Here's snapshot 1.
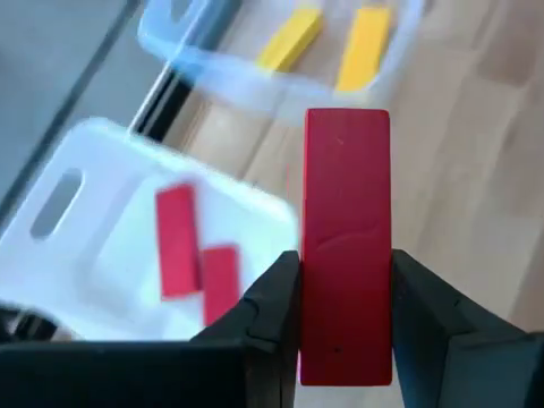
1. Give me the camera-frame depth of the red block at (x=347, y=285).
9.5 cm
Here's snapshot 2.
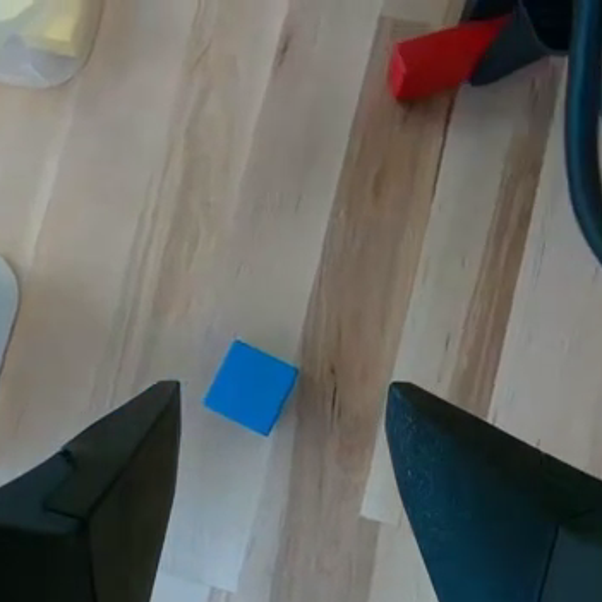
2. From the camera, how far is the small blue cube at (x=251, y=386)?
22.7 cm
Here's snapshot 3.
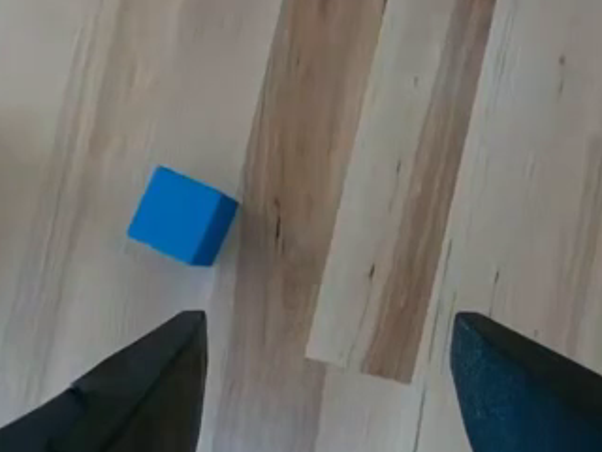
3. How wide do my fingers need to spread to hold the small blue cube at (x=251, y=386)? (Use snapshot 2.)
3.0 cm
